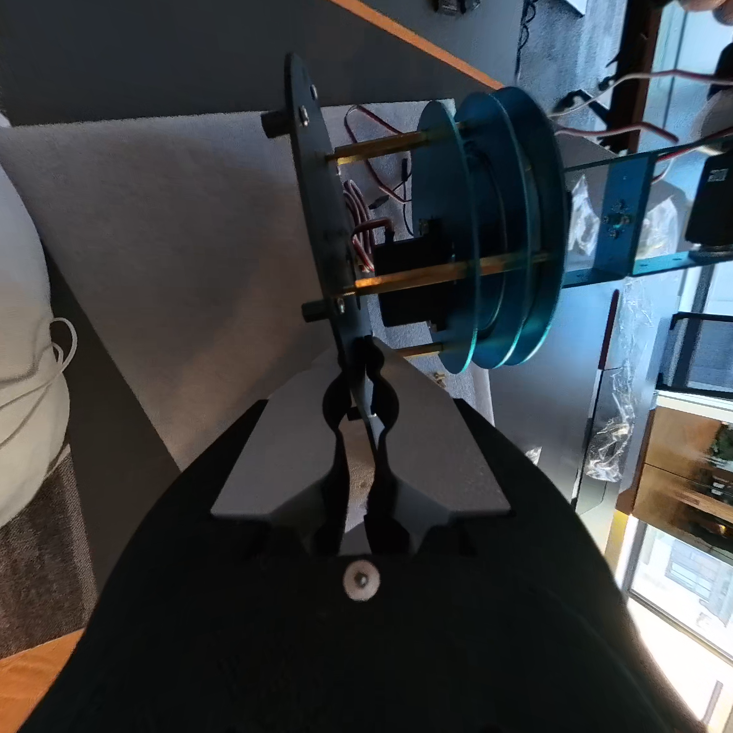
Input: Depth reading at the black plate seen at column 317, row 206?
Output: Around 0.092m.
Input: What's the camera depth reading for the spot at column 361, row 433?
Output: Roughly 0.259m from the viewpoint.
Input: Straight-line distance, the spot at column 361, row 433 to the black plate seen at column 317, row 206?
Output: Estimated: 0.197m.
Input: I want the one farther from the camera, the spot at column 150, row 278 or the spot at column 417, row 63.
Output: The spot at column 417, row 63 is farther.
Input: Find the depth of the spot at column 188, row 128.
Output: Somewhere near 0.166m.
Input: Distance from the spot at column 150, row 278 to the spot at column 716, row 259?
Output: Somewhere around 0.310m.
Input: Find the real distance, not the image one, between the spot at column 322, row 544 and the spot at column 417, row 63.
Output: Roughly 0.376m.
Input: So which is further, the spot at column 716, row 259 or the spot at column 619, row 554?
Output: The spot at column 619, row 554 is further.
